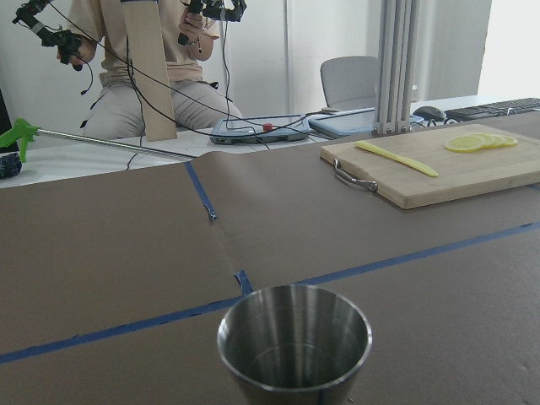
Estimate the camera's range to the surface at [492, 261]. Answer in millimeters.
354 mm
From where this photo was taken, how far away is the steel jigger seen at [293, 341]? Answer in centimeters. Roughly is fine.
15 cm
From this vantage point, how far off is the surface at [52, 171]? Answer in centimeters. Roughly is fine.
100 cm
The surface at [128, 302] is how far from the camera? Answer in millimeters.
328 mm
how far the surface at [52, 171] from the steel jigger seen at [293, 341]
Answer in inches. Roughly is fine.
41 in
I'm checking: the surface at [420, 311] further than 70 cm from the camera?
no
